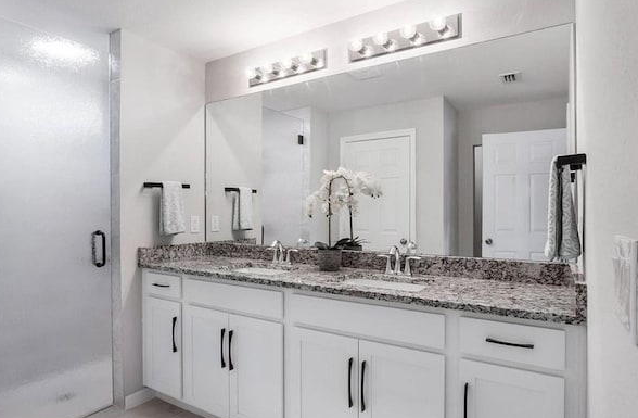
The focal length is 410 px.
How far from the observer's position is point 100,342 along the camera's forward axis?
8.09ft

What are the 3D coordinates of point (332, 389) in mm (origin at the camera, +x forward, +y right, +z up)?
(1740, 57, -767)

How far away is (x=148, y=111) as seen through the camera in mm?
2616

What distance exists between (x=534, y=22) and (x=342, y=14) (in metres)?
0.98

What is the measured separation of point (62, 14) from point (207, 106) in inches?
39.9

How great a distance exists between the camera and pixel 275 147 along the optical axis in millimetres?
2746

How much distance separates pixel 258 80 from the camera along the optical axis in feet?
9.04

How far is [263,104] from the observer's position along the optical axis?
2.78 meters

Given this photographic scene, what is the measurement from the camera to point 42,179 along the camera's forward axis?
7.18 ft

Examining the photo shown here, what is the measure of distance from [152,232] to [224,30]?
133 centimetres

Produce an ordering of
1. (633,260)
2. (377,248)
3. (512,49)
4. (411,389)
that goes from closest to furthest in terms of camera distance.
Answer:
(633,260), (411,389), (512,49), (377,248)

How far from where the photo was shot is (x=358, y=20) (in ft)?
7.62

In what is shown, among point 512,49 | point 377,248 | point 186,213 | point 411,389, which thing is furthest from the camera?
point 186,213

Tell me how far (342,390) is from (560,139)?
4.75ft

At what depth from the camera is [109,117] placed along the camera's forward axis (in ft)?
8.21

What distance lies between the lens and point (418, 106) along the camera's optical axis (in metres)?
2.21

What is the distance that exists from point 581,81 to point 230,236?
2.27 m

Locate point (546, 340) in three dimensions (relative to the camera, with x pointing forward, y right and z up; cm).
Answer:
(133, 74, -43)

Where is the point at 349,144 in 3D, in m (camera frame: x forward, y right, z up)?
(2.38, 0.18, 0.37)

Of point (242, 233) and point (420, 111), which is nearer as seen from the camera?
point (420, 111)

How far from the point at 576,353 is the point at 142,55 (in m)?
2.71

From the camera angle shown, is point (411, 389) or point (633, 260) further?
point (411, 389)
